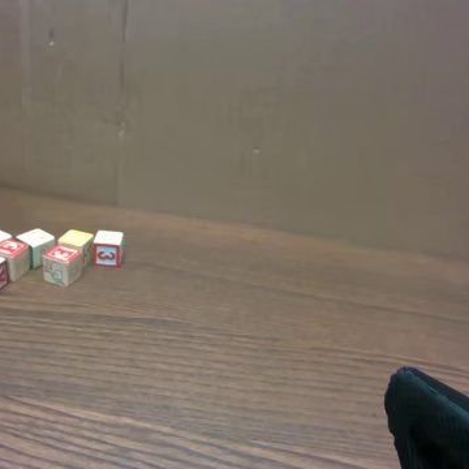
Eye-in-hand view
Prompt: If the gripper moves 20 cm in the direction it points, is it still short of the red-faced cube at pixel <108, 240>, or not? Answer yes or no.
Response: yes

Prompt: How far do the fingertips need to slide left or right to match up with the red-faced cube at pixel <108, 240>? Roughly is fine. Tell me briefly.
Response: About 9 cm to the left.

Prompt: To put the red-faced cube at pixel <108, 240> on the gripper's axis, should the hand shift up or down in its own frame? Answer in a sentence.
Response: You'd move down.

